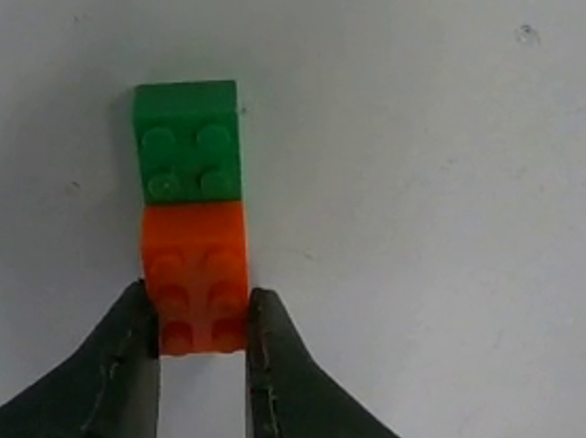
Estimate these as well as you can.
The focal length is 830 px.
Looking at this photo's reflection in a mirror, which side of the picture is the orange lego at (195, 252) on, right or left? -> Right
In photo terms, if a rope tied to the green brick at (185, 125) is pulled rightwards, does the green brick at (185, 125) move toward the centre or away from the centre? -> Toward the centre
